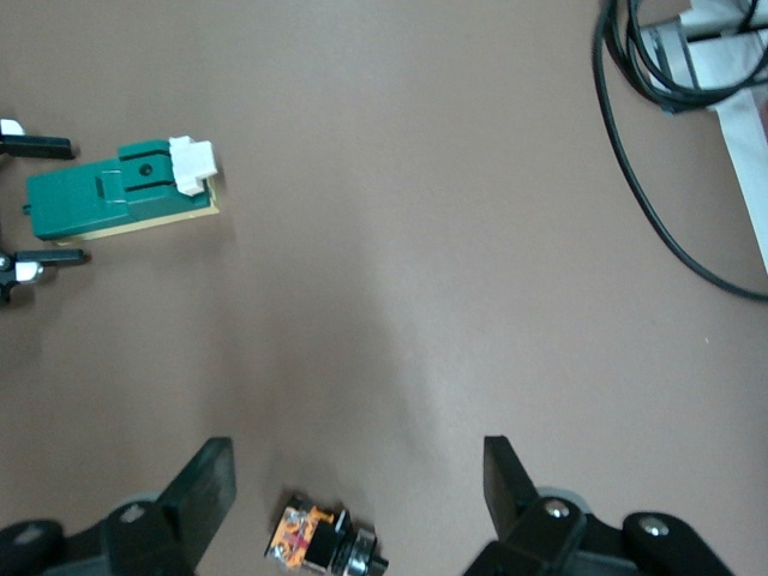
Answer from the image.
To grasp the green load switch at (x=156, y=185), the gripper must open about 5.0 centimeters.
